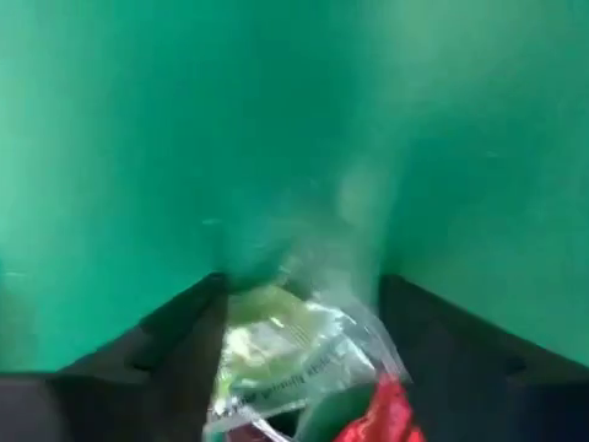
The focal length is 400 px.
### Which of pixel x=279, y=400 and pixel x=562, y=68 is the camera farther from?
pixel x=279, y=400

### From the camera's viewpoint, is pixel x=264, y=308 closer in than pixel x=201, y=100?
no

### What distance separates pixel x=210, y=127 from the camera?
3.4 in

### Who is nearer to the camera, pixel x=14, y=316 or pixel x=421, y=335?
pixel x=421, y=335

